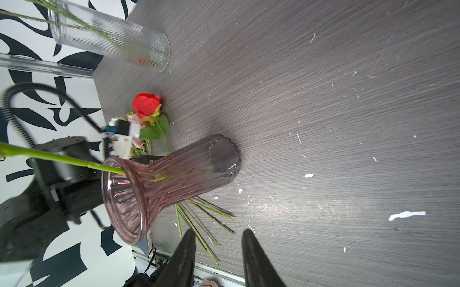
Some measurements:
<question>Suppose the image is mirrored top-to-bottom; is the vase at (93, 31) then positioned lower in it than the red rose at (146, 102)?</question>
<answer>yes</answer>
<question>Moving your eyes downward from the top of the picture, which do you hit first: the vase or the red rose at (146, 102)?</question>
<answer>the vase</answer>
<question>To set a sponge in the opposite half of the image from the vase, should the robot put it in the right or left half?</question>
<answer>right</answer>
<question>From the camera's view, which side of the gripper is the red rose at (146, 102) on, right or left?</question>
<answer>left</answer>
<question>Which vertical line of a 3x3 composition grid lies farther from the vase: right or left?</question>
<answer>right</answer>
